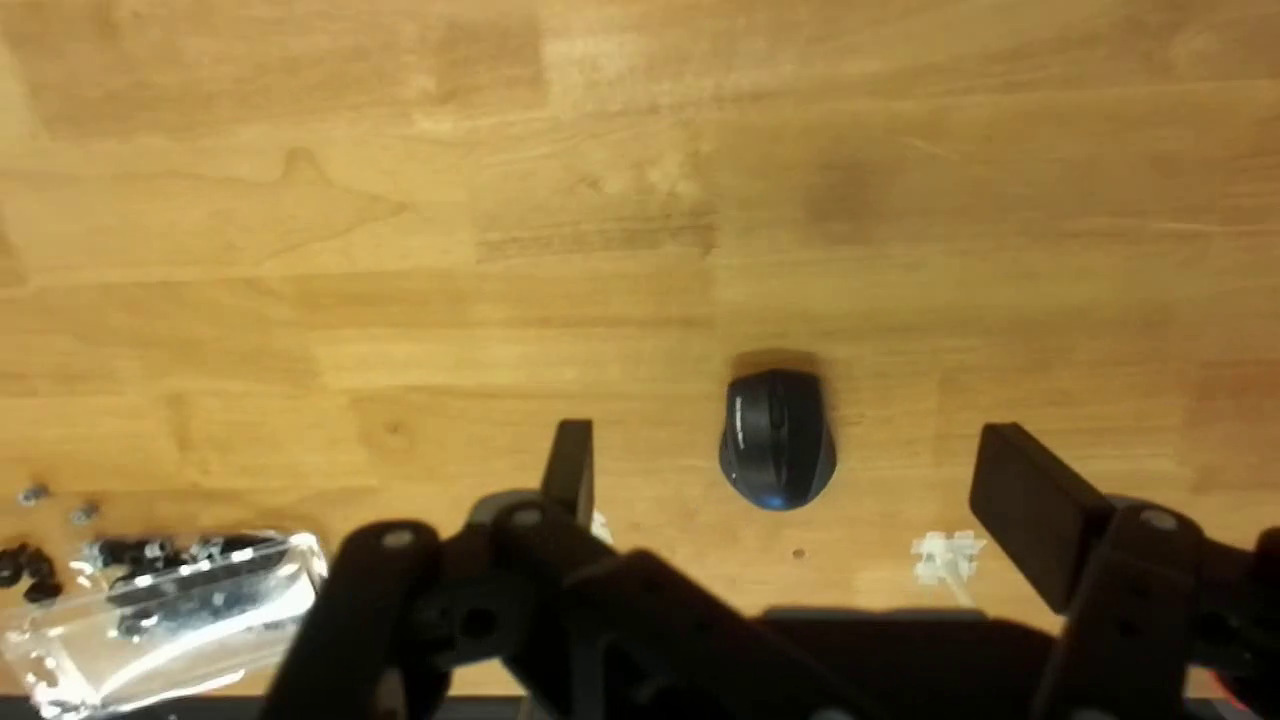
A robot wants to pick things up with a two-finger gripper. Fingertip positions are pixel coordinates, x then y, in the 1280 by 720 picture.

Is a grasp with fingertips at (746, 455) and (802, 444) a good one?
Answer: No

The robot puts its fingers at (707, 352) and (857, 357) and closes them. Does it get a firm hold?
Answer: No

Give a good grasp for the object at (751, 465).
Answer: [[700, 446], [844, 420]]

